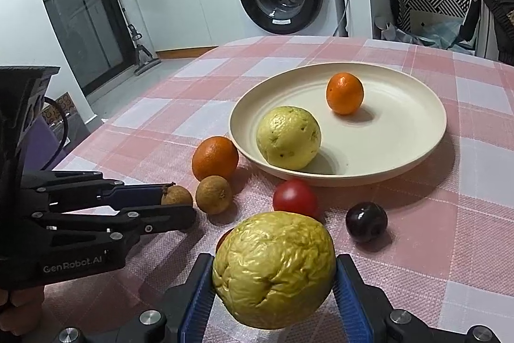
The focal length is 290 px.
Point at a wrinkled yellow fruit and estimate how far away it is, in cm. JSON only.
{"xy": [272, 277], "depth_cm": 9.3}
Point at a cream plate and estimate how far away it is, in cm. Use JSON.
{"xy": [397, 126], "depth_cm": 24.1}
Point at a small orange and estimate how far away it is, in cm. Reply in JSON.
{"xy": [345, 92], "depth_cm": 24.5}
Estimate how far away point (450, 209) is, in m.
0.173
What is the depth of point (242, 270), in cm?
9.5
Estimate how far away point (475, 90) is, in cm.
27.5
